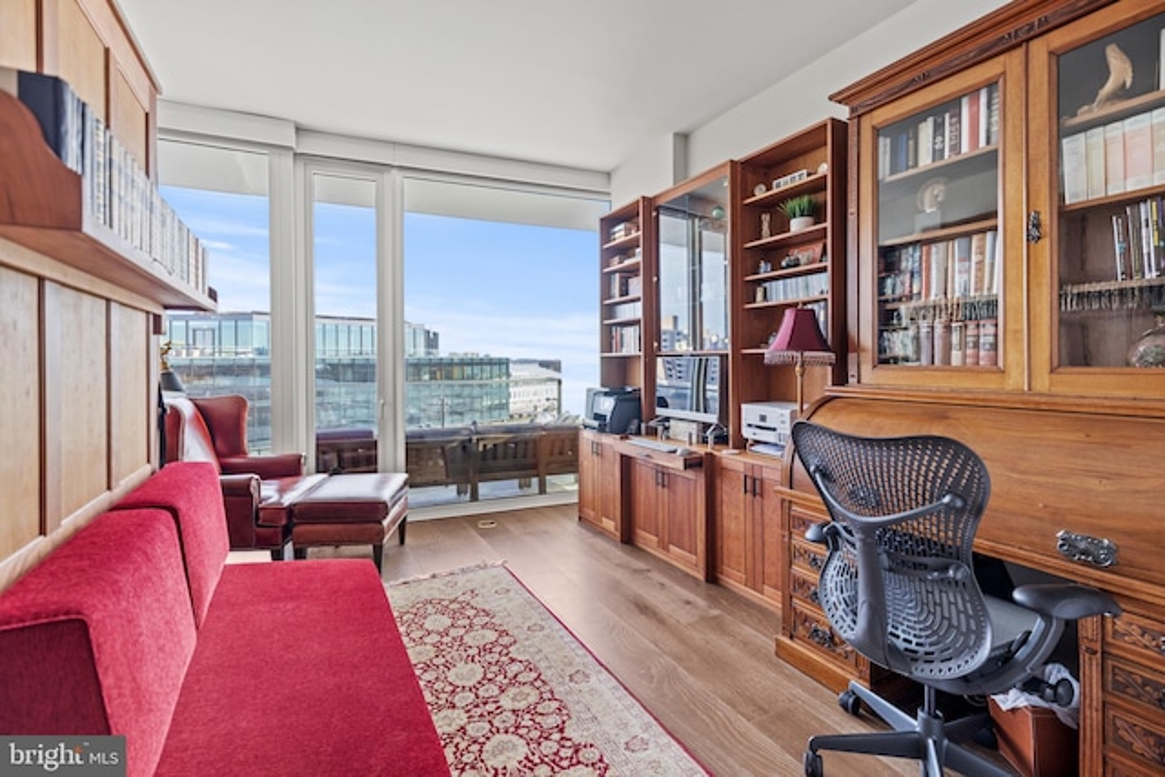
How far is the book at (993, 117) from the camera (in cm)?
189.6
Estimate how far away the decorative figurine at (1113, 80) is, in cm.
162.3
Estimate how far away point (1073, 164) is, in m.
1.69
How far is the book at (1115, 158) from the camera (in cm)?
163.0
